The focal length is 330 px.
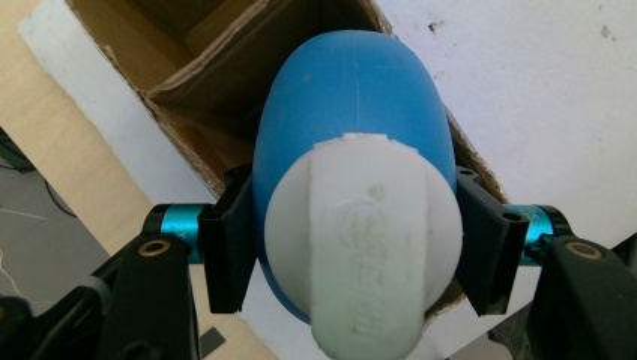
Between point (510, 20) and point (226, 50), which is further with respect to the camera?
point (510, 20)

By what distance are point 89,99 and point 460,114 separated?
1.141 ft

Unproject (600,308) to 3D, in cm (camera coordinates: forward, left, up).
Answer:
(5.4, -4.7, -2.1)

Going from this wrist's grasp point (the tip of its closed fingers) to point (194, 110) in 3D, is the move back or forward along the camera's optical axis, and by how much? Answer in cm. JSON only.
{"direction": "forward", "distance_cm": 6.5}

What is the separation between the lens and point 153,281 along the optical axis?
0.06 metres

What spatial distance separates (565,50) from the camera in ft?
0.91

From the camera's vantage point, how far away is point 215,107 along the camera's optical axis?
20.3 centimetres

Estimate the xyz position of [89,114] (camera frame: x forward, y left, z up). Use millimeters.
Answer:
(313, 222, 63)

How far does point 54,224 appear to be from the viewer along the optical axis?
106.6 cm

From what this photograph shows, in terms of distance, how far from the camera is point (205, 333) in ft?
1.12

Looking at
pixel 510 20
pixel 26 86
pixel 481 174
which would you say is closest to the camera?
pixel 481 174

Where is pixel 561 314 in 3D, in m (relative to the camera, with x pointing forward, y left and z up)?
(0.062, -0.046, -0.026)

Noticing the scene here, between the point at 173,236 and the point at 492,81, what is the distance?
297 mm

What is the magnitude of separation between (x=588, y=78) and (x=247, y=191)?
0.33m

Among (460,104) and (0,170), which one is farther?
(0,170)

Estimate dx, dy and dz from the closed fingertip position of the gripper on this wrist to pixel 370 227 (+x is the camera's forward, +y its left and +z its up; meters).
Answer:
(-0.057, 0.001, -0.001)

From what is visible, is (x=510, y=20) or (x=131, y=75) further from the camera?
(x=510, y=20)

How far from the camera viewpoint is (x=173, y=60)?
21.6 cm

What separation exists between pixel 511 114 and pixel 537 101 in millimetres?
24

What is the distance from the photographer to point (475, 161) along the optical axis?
0.418 feet

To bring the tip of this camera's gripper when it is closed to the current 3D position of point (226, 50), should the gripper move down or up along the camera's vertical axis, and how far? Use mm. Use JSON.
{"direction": "up", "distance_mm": 64}

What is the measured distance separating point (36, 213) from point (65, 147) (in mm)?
1004

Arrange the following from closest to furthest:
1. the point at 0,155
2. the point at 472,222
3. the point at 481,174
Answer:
1. the point at 472,222
2. the point at 481,174
3. the point at 0,155

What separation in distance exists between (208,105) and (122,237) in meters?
0.23

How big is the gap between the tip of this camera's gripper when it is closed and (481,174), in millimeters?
56

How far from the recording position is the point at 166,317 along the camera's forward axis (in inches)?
2.08

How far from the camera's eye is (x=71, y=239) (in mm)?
1067
